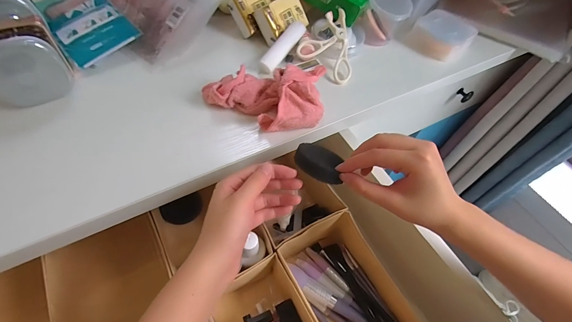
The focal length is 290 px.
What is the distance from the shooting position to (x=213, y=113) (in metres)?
0.364

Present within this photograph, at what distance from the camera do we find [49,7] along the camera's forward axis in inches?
17.45

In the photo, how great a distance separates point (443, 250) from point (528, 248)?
0.078 meters

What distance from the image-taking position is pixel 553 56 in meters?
0.472

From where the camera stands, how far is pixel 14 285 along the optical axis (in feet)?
1.235

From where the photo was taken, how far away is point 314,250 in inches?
16.86

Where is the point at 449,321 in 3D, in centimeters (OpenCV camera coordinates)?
(20.1, 19.7, 36.0)

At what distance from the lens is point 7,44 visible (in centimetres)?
29.5

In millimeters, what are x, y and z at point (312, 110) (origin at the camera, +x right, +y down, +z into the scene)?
(31, -60, 344)

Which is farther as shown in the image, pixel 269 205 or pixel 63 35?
pixel 63 35

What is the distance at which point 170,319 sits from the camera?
0.659 feet

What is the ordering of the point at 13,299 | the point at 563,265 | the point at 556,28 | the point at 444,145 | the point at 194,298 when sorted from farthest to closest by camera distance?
the point at 444,145
the point at 556,28
the point at 13,299
the point at 563,265
the point at 194,298

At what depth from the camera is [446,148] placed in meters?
0.798

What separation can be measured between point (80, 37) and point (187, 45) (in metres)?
0.138

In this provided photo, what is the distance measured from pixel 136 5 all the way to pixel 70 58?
4.48 inches

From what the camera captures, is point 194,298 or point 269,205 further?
point 269,205

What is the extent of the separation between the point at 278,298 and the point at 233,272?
0.180m

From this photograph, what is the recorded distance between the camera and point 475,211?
28.2cm

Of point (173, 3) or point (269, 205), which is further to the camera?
point (173, 3)

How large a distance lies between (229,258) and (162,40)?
306 mm

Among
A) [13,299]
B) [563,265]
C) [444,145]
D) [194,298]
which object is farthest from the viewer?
[444,145]

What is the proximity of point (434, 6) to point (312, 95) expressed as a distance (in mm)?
364

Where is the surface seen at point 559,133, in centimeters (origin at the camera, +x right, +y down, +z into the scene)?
(57.0, -5.7, 61.2)
